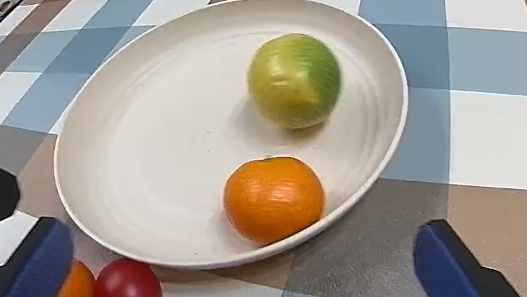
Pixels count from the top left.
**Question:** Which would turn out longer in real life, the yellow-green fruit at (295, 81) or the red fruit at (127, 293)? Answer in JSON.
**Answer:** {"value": "yellow-green fruit"}

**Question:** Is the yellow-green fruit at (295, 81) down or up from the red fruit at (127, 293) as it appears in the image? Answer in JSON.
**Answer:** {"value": "up"}

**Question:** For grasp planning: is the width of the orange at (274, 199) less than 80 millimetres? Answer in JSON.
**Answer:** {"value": true}

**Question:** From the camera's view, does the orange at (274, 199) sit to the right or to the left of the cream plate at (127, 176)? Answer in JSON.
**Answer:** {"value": "right"}

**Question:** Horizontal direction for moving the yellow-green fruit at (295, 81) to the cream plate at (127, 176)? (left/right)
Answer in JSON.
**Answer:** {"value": "left"}

